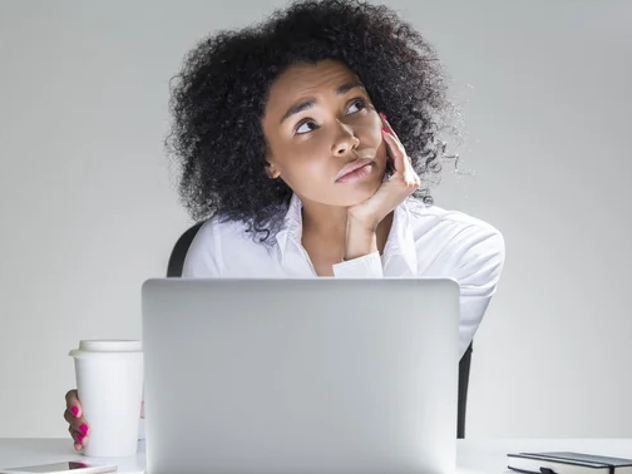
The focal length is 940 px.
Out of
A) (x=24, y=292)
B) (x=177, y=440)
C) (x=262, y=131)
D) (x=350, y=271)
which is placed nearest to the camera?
(x=177, y=440)

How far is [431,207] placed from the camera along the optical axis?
2.40 metres

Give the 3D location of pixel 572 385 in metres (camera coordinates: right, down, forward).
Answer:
(1.08, 0.62, 3.97)

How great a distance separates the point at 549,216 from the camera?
399 cm

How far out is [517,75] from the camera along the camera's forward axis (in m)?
4.02

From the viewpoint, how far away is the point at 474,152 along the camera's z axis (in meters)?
3.99

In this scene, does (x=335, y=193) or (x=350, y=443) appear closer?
(x=350, y=443)

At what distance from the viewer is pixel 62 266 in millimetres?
3834

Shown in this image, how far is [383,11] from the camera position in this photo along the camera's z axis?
274 cm

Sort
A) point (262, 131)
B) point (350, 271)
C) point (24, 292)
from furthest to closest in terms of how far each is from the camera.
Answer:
point (24, 292) > point (262, 131) > point (350, 271)

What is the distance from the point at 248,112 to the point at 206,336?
1512mm

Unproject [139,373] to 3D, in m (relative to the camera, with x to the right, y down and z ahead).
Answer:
(-0.26, 0.20, 1.38)

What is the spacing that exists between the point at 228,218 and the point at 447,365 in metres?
1.41

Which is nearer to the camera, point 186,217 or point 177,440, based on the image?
point 177,440

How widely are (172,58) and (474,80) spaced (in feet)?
4.20

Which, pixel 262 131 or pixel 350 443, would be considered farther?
pixel 262 131

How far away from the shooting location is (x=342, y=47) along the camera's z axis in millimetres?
2474

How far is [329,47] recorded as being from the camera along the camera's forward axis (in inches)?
97.2

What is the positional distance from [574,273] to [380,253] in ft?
6.46

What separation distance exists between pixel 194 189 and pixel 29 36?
1.65 metres

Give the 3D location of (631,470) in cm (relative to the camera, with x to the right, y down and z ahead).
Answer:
(38, 28, 113)

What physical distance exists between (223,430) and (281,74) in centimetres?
155

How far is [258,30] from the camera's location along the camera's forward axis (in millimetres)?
2794
